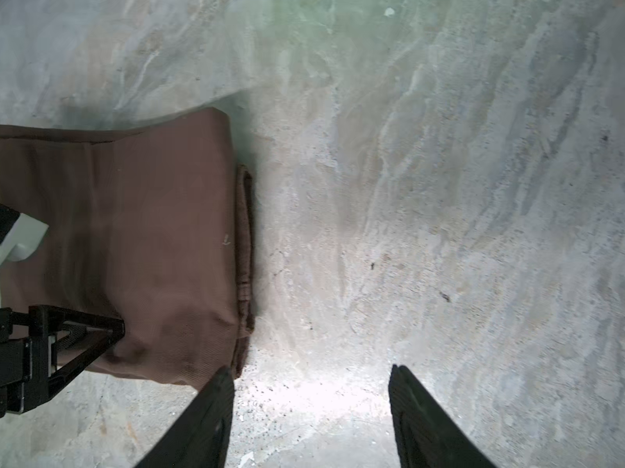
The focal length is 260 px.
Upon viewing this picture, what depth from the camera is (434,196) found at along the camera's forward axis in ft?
0.707

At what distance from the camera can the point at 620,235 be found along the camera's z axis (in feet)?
0.591

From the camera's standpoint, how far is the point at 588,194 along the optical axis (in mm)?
186

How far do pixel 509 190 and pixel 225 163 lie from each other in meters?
0.231

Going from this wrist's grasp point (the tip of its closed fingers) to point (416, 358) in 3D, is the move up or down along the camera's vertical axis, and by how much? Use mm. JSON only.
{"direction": "down", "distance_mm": 44}

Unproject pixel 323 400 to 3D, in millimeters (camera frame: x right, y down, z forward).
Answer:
(10, 136, 232)

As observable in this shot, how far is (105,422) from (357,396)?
0.970 feet

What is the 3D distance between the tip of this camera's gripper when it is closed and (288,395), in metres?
0.172

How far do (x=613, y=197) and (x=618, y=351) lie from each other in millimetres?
98

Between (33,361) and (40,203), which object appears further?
(40,203)

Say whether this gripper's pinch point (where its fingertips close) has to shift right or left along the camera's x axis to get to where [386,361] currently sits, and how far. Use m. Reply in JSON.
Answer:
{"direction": "right", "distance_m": 0.063}

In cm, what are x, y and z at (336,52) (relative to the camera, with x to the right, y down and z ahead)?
(2.3, -16.1, 24.7)

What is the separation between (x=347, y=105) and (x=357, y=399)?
0.795ft

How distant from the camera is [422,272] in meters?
0.215

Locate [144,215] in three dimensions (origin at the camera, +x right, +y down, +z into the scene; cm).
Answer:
(-16.8, -1.7, 26.2)

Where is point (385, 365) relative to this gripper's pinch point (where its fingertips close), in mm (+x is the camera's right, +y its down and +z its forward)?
(62, 52, 124)

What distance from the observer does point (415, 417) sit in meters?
0.082

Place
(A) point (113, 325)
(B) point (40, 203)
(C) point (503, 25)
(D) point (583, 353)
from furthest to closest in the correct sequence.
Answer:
(B) point (40, 203), (A) point (113, 325), (C) point (503, 25), (D) point (583, 353)

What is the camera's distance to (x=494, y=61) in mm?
208

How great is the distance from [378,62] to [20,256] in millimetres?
338

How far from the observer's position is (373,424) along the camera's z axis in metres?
0.219

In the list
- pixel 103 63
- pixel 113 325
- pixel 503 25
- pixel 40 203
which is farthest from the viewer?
pixel 103 63

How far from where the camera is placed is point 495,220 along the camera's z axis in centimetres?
20.2

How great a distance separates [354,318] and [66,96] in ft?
1.521

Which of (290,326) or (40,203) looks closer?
(290,326)

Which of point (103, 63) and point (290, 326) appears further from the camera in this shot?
point (103, 63)

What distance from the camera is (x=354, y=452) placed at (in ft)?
0.729
